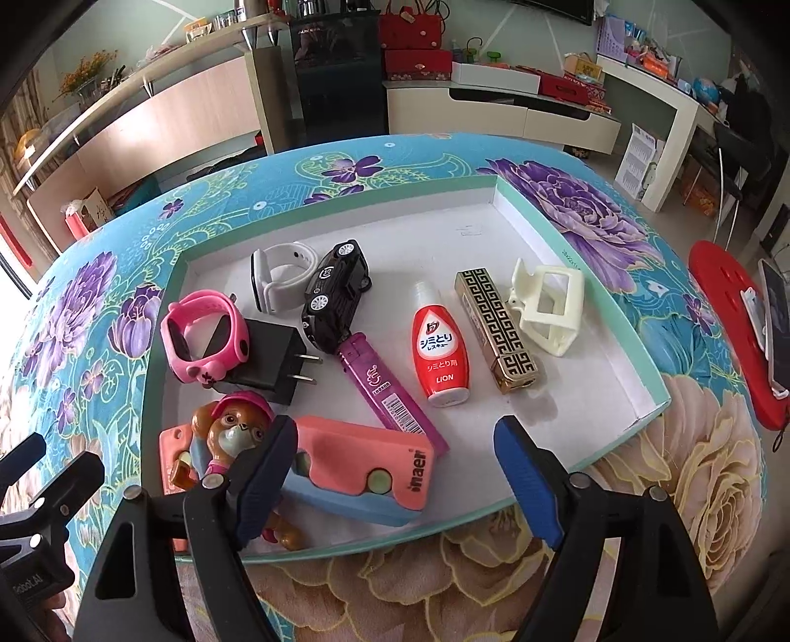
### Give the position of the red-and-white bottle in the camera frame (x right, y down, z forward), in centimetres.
(2.3, 0.1, 15.4)

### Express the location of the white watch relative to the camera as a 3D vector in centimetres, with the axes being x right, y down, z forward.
(-7.2, -2.6, 17.4)

